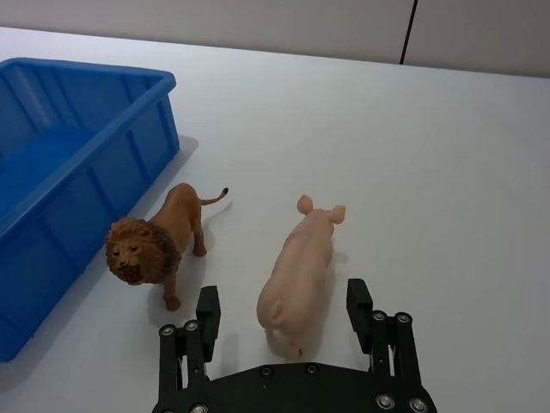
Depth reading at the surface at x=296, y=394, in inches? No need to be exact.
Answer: It's 4 inches away.
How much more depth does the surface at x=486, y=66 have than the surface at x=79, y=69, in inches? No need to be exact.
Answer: 5 inches, approximately.
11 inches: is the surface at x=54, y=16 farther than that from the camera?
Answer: Yes
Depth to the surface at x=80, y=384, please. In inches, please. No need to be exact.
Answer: Looks like 7 inches.
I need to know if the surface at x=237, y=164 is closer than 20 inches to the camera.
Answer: Yes
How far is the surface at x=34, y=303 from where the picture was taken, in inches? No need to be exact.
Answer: The camera is 8 inches from the surface at x=34, y=303.
